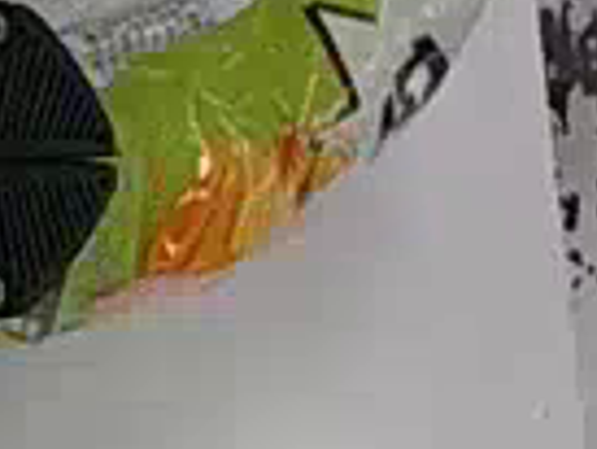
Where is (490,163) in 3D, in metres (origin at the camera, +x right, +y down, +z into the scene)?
(0.113, -0.036, 0.543)

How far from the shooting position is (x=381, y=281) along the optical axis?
1.594 ft

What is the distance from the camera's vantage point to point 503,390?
534mm

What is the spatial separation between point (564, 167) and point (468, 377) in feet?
4.549

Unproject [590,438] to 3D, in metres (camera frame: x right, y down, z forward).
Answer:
(0.564, 0.410, 1.801)

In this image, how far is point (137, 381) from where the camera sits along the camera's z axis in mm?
400

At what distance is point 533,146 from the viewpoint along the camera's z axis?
57.0cm

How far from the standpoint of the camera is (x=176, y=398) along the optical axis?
1.347 ft

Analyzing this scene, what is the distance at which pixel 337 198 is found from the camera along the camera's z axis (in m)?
0.473

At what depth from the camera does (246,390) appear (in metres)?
0.432

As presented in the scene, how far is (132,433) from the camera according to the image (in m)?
0.397

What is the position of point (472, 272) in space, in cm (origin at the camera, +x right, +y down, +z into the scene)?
(9.9, 2.7, 52.7)

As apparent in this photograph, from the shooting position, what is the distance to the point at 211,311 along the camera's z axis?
424 millimetres
